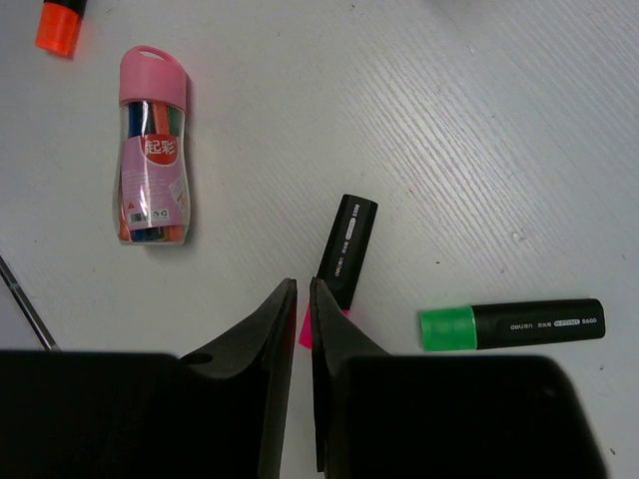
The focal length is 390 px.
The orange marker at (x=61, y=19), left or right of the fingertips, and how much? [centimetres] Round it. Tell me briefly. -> About 19 cm to the left, I think.
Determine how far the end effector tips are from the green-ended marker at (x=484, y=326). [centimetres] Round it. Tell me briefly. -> About 14 cm straight-line.
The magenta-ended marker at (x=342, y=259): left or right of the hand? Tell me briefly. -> right
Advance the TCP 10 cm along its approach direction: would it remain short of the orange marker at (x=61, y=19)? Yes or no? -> yes
